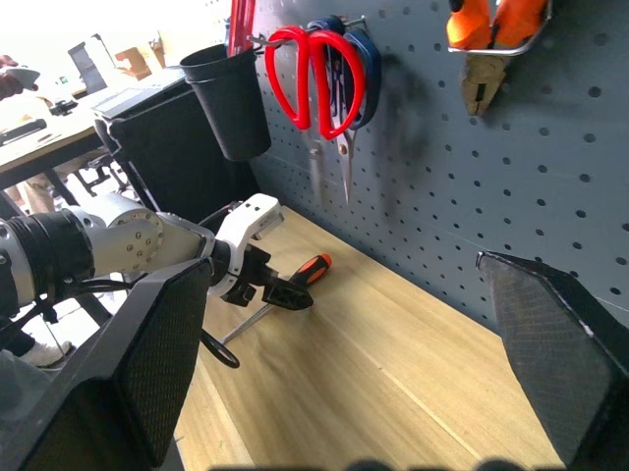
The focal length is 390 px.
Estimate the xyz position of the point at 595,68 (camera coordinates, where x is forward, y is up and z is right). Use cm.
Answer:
(20.2, 8.8, 15.1)

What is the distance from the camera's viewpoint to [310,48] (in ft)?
1.030

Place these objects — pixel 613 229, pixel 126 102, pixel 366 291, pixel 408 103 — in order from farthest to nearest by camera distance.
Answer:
1. pixel 126 102
2. pixel 366 291
3. pixel 408 103
4. pixel 613 229

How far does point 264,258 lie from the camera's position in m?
0.425

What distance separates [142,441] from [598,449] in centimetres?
7.7

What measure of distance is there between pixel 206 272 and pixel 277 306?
0.374 metres

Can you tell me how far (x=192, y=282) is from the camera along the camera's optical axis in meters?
0.090

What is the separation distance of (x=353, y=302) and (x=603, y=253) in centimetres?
23.9

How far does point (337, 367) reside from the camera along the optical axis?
37.4 centimetres

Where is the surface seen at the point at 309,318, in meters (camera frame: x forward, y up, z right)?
(0.437, -0.095, 0.001)

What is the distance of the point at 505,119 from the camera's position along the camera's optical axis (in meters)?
0.261

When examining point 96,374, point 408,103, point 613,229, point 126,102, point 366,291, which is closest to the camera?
point 96,374

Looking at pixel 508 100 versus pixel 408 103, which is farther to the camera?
pixel 408 103

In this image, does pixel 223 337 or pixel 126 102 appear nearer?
pixel 223 337

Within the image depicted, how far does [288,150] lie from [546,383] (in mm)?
551

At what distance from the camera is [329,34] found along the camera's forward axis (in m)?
0.297

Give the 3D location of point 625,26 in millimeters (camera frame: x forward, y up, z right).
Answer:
(183, 99, 151)

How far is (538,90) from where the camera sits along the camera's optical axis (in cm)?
23.2

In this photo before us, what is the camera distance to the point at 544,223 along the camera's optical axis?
285mm

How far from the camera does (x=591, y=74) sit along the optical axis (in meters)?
0.205

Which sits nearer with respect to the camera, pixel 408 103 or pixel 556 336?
pixel 556 336

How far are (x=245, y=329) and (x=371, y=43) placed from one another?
1.076 ft

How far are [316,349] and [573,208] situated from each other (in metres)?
0.260
